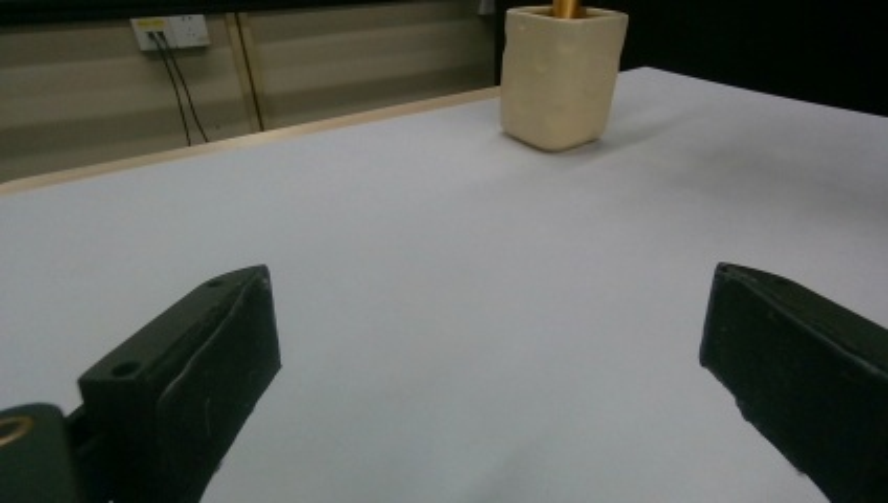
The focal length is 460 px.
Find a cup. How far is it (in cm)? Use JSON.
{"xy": [562, 72], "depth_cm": 36.2}
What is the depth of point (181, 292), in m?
0.247
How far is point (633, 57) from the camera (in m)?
1.168
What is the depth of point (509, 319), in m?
0.230
